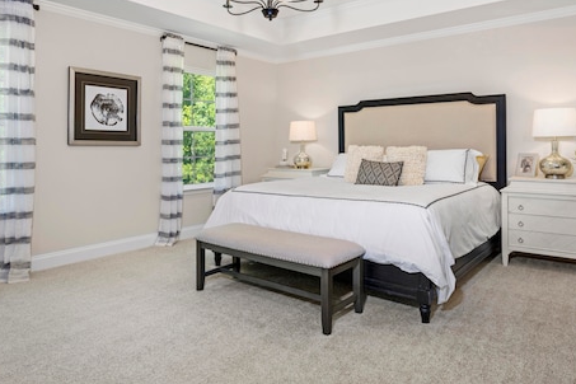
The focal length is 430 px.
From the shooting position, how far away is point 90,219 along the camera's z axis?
4262mm

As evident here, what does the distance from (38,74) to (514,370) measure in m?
4.13

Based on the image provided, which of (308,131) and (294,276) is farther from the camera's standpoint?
(308,131)

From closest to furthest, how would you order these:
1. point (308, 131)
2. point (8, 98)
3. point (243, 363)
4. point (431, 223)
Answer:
point (243, 363) < point (431, 223) < point (8, 98) < point (308, 131)

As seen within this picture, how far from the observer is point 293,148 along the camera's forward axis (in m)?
6.15

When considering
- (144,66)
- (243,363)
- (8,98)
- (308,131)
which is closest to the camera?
(243,363)

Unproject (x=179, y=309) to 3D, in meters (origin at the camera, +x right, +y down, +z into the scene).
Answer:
(-0.73, 0.78, 2.95)

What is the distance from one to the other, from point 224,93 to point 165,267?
2.33 m

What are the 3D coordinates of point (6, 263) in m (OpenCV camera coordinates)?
(-2.30, 0.58, 3.58)

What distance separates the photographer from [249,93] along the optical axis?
5806mm

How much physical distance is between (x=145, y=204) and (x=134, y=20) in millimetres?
1918

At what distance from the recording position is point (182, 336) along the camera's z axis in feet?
8.34

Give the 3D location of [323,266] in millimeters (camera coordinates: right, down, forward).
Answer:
(208, 431, 2553)

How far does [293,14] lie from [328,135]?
1.61m

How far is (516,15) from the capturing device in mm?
4199

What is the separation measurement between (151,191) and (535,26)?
4303 mm

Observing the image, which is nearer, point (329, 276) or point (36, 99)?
point (329, 276)

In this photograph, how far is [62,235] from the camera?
4.06 m

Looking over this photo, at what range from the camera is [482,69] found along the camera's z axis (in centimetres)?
452

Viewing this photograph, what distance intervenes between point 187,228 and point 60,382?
3.12 m

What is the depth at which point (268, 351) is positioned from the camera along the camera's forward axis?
2354 millimetres

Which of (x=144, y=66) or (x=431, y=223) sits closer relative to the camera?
(x=431, y=223)

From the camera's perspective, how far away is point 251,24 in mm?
4954
